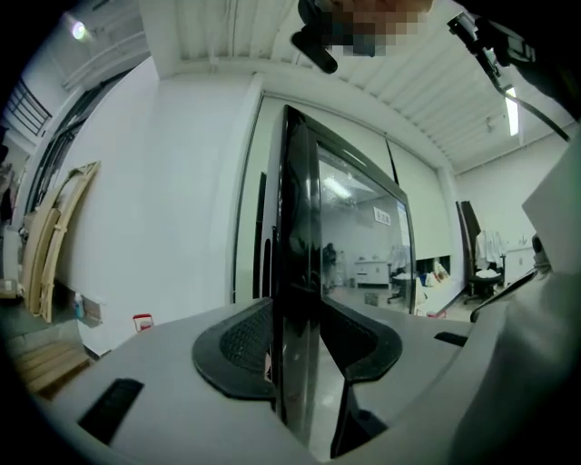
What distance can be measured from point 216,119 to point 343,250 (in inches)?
50.55

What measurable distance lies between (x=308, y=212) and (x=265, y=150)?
1184 mm

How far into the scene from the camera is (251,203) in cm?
94.8

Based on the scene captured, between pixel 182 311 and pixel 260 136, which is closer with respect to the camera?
pixel 182 311

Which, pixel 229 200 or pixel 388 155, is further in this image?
pixel 388 155

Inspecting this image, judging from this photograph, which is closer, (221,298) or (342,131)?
(221,298)

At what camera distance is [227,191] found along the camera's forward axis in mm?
752

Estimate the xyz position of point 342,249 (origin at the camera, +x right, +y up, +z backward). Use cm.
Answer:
(5.2, -1.9, -13.9)

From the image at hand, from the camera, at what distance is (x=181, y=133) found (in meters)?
0.71

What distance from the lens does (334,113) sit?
4.575ft

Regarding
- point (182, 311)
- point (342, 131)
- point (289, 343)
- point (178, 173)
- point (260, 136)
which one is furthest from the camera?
point (342, 131)

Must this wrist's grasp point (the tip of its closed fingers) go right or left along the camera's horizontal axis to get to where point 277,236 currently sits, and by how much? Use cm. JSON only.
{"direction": "left", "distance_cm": 2.0}

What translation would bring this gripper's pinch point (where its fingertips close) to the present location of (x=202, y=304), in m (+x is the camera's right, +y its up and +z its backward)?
(-0.505, -0.353, -0.516)

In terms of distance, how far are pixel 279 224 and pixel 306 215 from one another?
0.083ft

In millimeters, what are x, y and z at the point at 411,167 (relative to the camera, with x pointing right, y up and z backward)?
(1946, 1047, -1707)

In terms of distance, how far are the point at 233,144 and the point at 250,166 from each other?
0.22m

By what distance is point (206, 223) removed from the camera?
0.70 m

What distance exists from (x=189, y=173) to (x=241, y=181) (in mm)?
370

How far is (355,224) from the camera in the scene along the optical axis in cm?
15.0

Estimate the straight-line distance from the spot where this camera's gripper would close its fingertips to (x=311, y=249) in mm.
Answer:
39

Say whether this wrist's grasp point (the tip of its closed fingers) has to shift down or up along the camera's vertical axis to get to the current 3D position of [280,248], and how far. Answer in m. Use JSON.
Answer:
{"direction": "up", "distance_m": 0.040}

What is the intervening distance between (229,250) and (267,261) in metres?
0.76

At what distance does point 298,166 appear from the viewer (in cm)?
11.9

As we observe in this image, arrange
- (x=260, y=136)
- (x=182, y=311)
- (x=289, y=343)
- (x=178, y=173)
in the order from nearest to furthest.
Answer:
(x=289, y=343)
(x=182, y=311)
(x=178, y=173)
(x=260, y=136)

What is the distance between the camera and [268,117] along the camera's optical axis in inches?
44.82

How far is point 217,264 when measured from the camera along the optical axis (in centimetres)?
68.4

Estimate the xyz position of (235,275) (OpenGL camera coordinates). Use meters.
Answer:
(-0.373, -0.290, -0.833)
